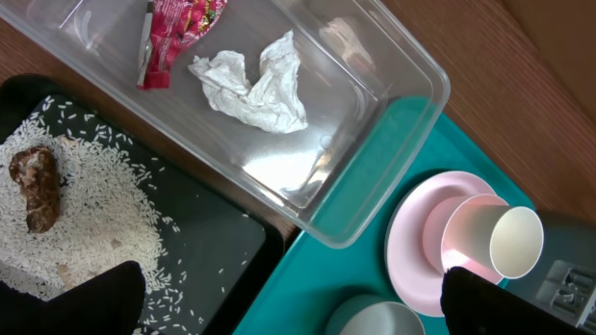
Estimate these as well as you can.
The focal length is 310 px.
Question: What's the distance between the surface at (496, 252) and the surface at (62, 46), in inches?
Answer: 18.1

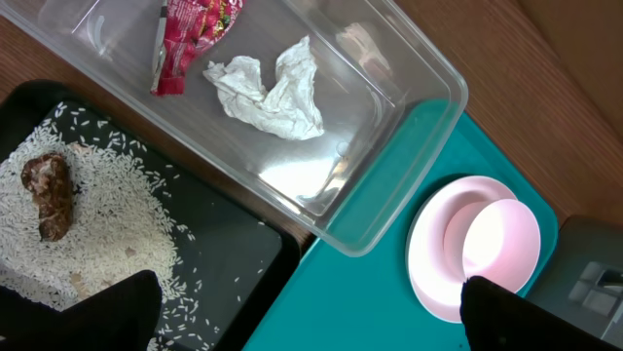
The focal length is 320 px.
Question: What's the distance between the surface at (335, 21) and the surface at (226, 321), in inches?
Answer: 13.0

